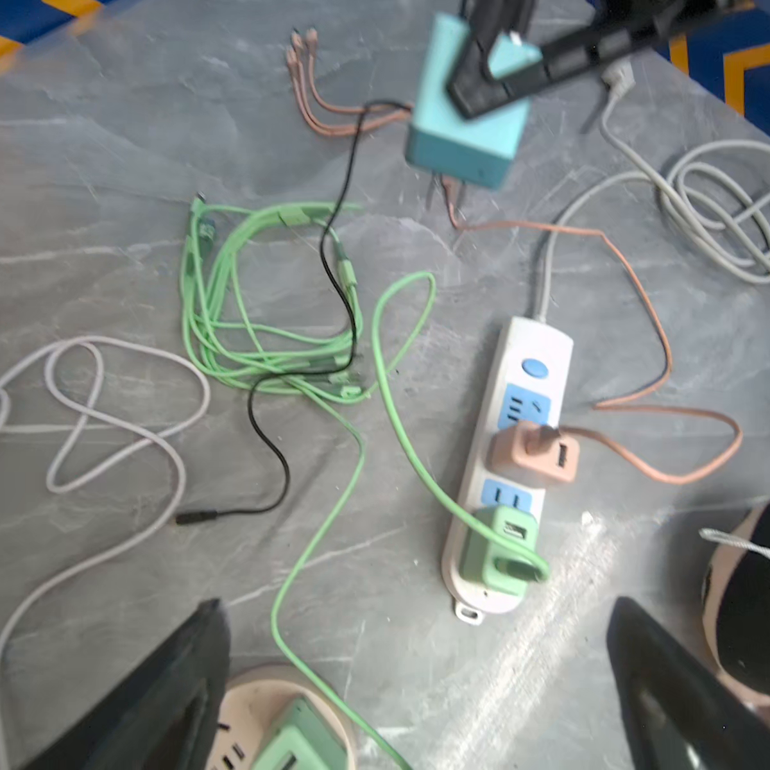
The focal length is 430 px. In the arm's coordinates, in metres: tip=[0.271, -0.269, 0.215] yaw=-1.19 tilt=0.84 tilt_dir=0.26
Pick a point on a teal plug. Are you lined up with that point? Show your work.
Teal plug: pixel (458, 145)
Going straight down, the gripper lands at: (373, 578)
Offset right in the picture ≈ 0.017 m
Offset up in the picture ≈ 0.145 m
Picture right, in the arm's axes = (cos(yaw), sin(yaw)) = (cos(-1.19), sin(-1.19)) = (0.372, -0.928)
Picture up, in the arm's axes = (-sin(yaw), cos(yaw)) = (0.928, 0.372)
Move = offset right × picture right + offset up × picture up = 0.017 × (0.372, -0.928) + 0.145 × (0.928, 0.372) = (0.141, 0.038) m
Target = tip + move = (0.271, -0.269) + (0.141, 0.038) = (0.412, -0.231) m
Length of the move = √(0.141² + 0.038²) = 0.146 m
Lined up (within 0.02 m)? 0.146 ≥ 0.02, so no
